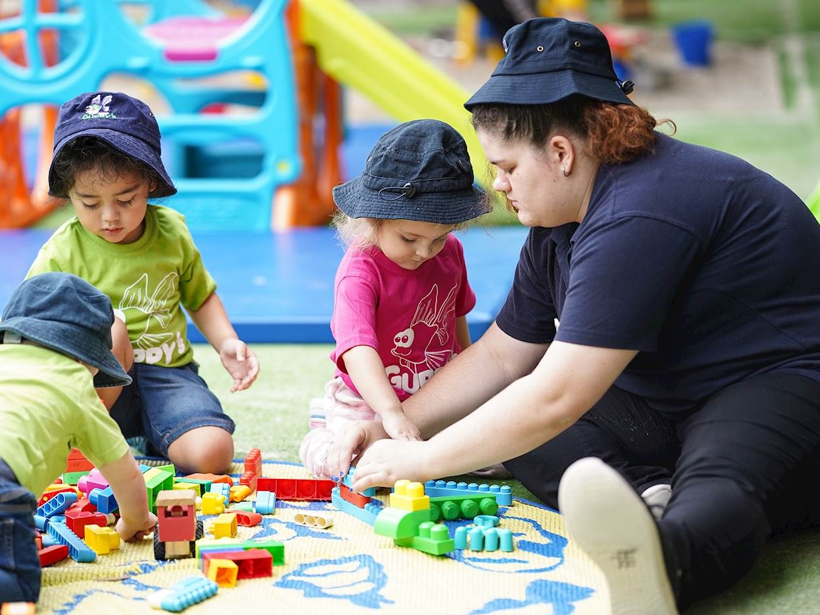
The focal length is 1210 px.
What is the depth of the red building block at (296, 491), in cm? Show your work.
Edge pixels: (256, 488), (332, 490)
Physical size ≈ 15.2 cm
Size in the image = sqrt((332 - 256)^2 + (490 - 488)^2) = 76 px
Distance from the camera = focal length * physical size / size in the image = 1210 * 15.2 / 76 = 242.0 cm
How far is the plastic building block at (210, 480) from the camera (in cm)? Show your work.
Edge pixels: (178, 480), (232, 481)
Physical size ≈ 11.3 cm
Size in the image = sqrt((232 - 178)^2 + (481 - 480)^2) = 54 px
Distance from the camera = focal length * physical size / size in the image = 1210 * 11.3 / 54 = 253.2 cm
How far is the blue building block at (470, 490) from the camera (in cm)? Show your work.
Edge pixels: (425, 490), (512, 496)
Physical size ≈ 17.1 cm
Size in the image = sqrt((512 - 425)^2 + (496 - 490)^2) = 87 px
Distance from the camera = focal length * physical size / size in the image = 1210 * 17.1 / 87 = 237.8 cm
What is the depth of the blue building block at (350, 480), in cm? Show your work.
Edge pixels: (348, 470), (377, 499)
Physical size ≈ 8.0 cm
Size in the image = sqrt((377 - 348)^2 + (499 - 470)^2) = 41 px
Distance from the camera = focal length * physical size / size in the image = 1210 * 8.0 / 41 = 236.1 cm
